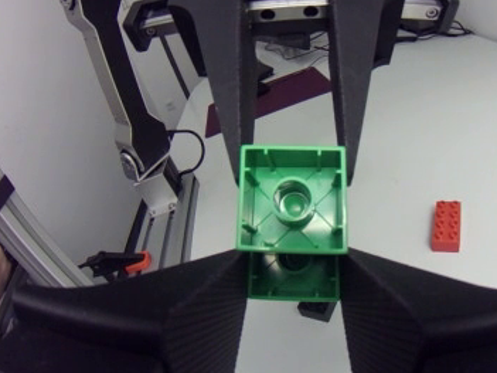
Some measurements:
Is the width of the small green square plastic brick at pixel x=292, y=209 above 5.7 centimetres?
No.

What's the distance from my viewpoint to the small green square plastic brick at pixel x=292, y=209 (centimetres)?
Maybe 9.8 centimetres.

